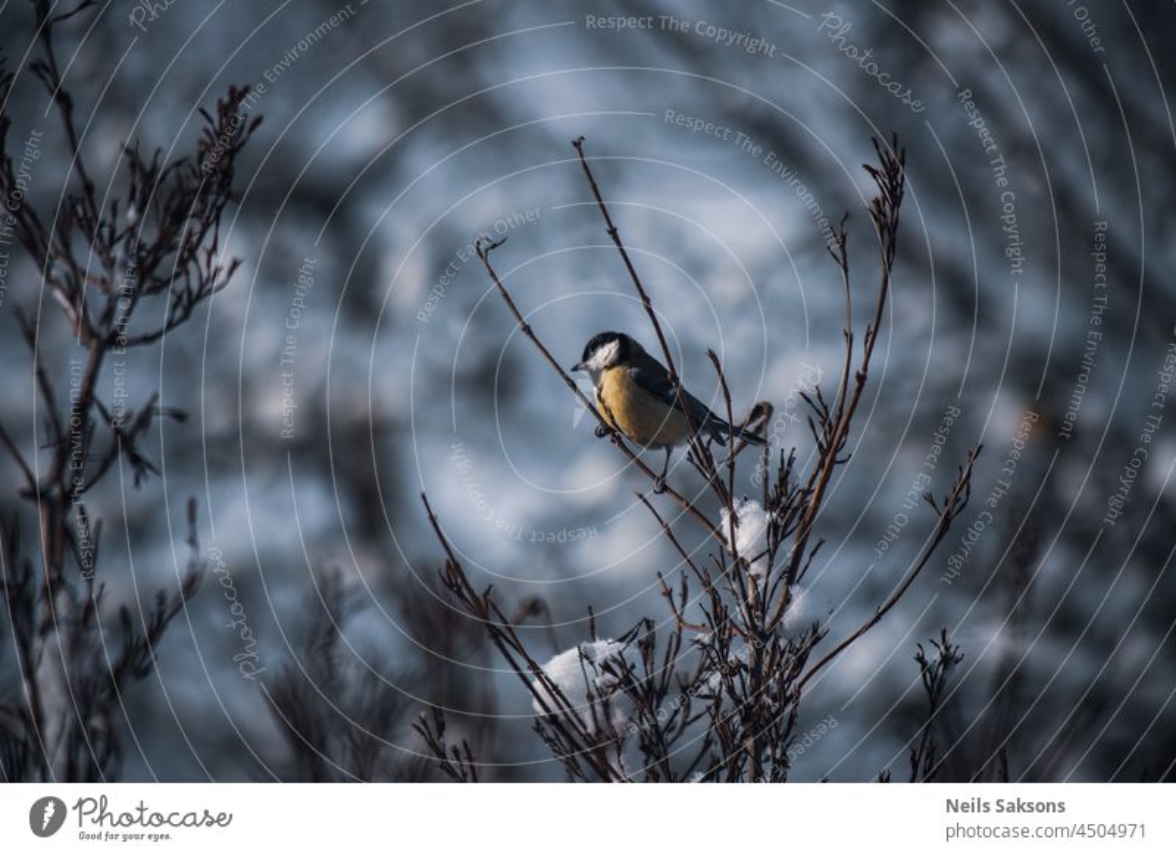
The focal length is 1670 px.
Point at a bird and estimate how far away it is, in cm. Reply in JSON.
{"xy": [647, 400], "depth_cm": 113.3}
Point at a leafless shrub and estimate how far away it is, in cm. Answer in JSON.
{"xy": [740, 583], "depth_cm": 96.8}
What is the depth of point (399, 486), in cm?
116.3
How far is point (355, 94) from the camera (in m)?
1.19
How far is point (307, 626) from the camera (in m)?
1.13
